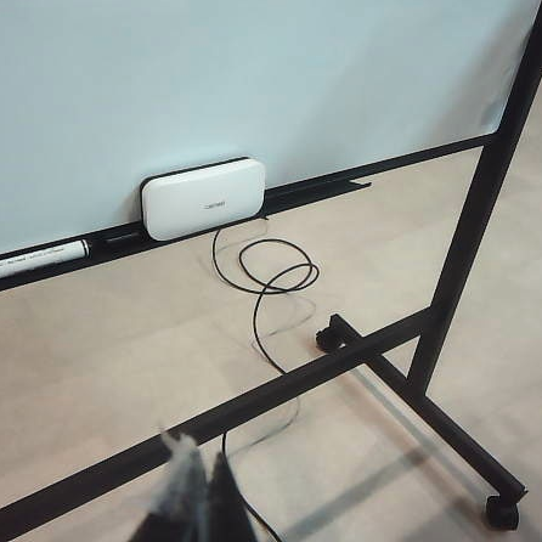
Estimate the camera's range to the whiteboard located at (30, 85). I need it in centimeters. Answer: 41.7 cm.
Camera view: the whiteboard located at (30, 85) left or right of the gripper? Answer: Left.
